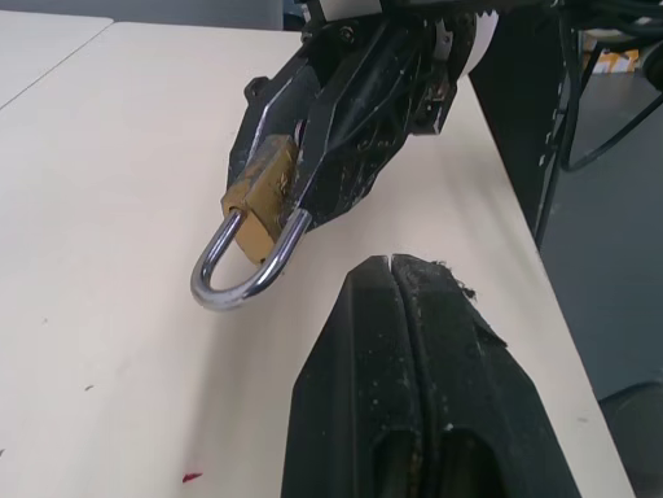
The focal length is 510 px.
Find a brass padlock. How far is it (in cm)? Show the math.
Position in the image: (258, 193)
Edge pixels: (228, 190), (282, 202)
Apparent span = √((282 − 228)² + (202 − 190)²) = 55 px
Actual span ≈ 1.1 cm
Distance from the camera = focal length × actual span / apparent span = 510 × 1.1 / 55 = 10.2 cm
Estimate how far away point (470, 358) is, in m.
0.066
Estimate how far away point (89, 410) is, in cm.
18.4
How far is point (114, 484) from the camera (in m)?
0.164
